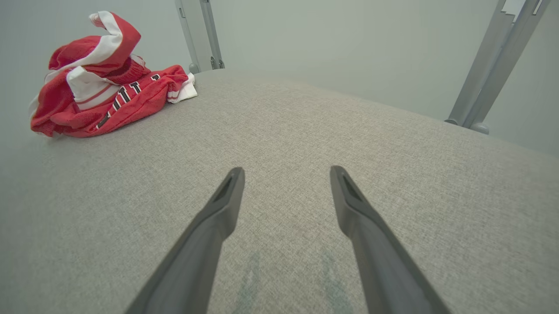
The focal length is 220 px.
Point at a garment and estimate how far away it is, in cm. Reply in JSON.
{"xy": [101, 92], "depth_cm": 29.2}
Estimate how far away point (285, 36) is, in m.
0.72
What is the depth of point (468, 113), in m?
0.49
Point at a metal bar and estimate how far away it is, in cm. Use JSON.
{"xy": [498, 80], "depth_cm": 42.5}
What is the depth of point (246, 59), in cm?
92.3
